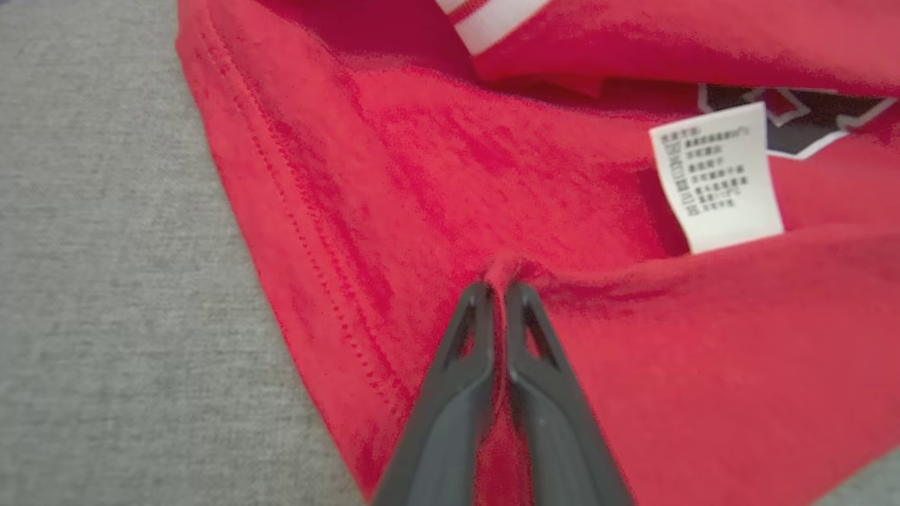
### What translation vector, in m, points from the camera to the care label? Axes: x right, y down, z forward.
(0.047, -0.024, 0.113)

